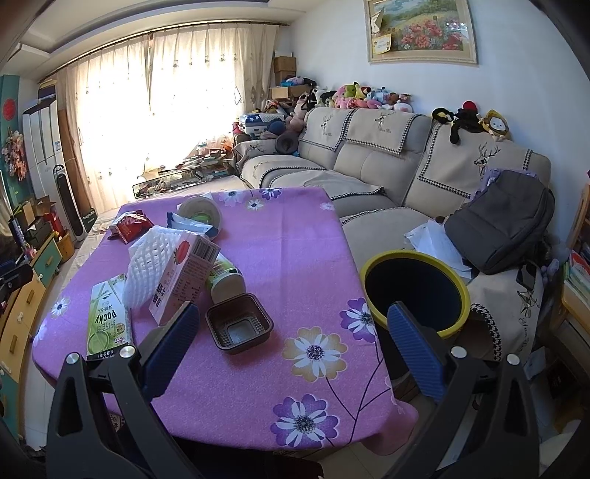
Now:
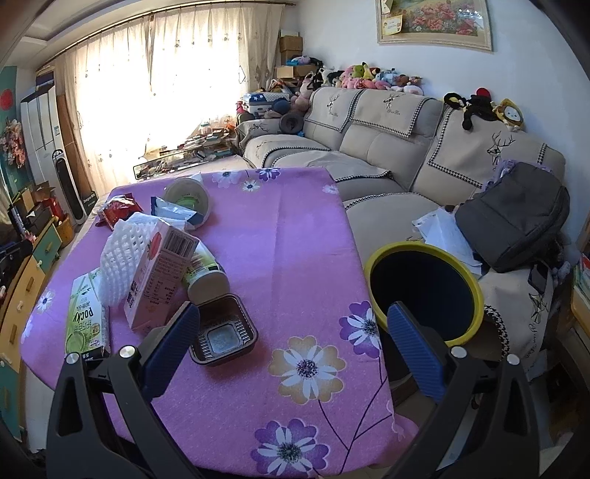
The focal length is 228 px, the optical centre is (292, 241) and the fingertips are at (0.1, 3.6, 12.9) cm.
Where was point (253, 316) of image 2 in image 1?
[267, 311]
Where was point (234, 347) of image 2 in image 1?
[251, 337]
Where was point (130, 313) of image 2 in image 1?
[157, 312]
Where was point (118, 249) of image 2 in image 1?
[149, 254]
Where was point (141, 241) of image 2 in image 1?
[167, 248]
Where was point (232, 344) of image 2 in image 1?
[250, 335]
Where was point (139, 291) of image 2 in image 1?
[167, 291]
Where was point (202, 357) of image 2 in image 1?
[225, 346]
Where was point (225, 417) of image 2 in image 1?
[246, 397]
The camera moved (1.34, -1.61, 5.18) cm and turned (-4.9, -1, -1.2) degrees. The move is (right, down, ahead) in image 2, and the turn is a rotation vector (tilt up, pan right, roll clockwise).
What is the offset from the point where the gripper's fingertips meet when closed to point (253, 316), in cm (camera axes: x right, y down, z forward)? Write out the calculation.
Match in image 1: (267, 311)
Lens distortion: small
Without the rotation = (267, 311) rotated by (4.9, 1, 1.2) degrees = (270, 290)
Shift in y = 290 − 316 = -26 px
Pixels from centre = 290 − 241 = 49 px
Depth = (focal length × move down − pixels from centre × move ahead) / shift = (228 × (-1.61) − 49 × 5.18) / (-26) = (-367.08 − 253.82) / (-26) = -620.9 / (-26) = 23.9 cm
Right of the camera ≈ -4.4 cm
Down from the camera ≈ 8.4 cm
From the fingertips = (right, down, depth) − fingertips = (-4.4, 8.4, 23.9) − (0.1, 3.6, 12.9) = (-4.5, 4.8, 11.0) cm
Is that point where the fingertips would close? no
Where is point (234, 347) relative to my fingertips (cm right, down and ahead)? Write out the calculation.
Match in image 1: (251, 337)
Lens distortion: too large to triangulate
Estimated depth ≈ 20.5 cm
Right of the camera ≈ -5.9 cm
Down from the camera ≈ 10.7 cm
From the fingertips = (right, down, depth) − fingertips = (-5.9, 10.7, 20.5) − (0.1, 3.6, 12.9) = (-6.0, 7.1, 7.6) cm
Is that point where the fingertips would close? no
